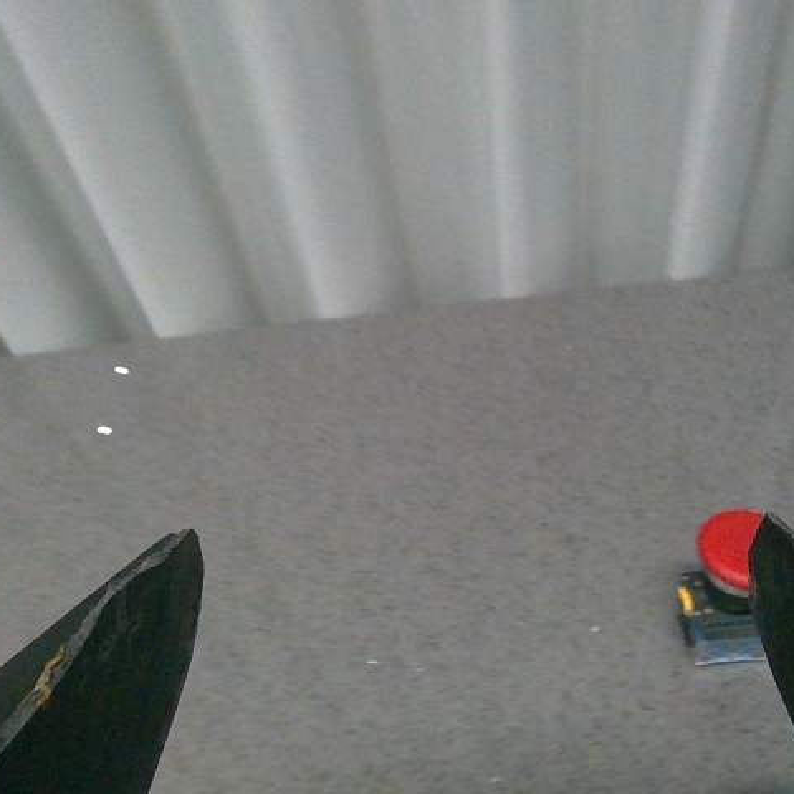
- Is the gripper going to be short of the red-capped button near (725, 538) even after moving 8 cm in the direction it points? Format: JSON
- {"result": true}
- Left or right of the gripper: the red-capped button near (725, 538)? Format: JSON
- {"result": "right"}
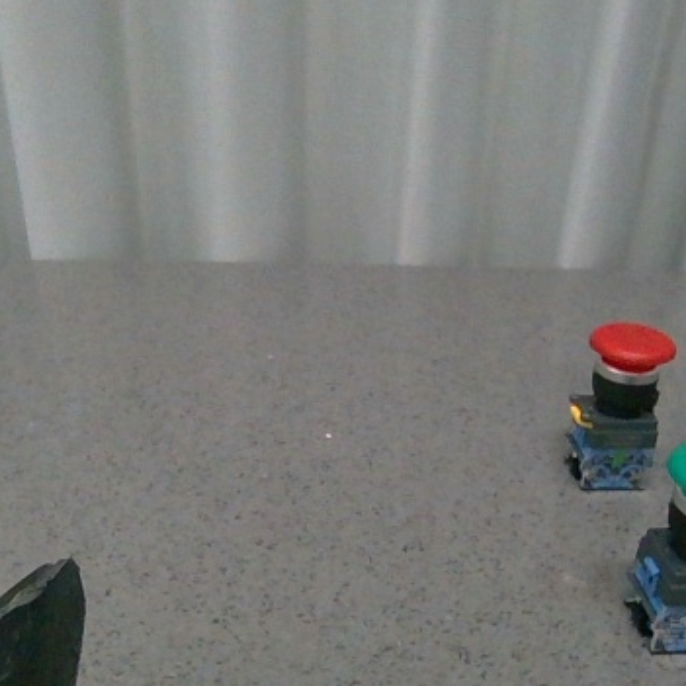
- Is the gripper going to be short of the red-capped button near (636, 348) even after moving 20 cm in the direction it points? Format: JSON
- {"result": true}
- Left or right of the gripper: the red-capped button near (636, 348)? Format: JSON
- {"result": "right"}
